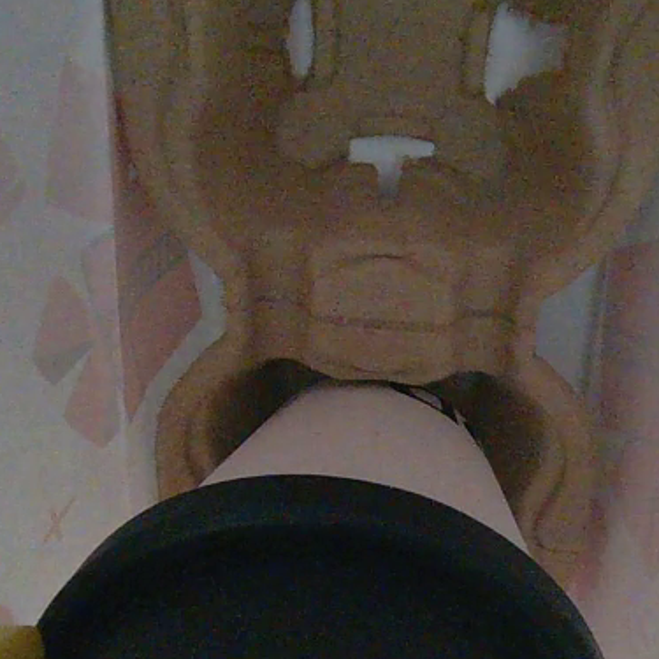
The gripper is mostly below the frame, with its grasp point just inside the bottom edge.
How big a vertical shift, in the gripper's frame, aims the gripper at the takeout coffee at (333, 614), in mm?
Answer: 16 millimeters up
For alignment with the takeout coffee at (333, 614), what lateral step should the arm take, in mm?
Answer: 5 millimeters left
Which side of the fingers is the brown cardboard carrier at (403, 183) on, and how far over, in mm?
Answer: 8 millimeters right
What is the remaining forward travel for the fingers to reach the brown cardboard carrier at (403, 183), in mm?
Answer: Around 104 millimeters
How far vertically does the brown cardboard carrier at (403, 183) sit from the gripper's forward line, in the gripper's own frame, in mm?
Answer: 47 millimeters up
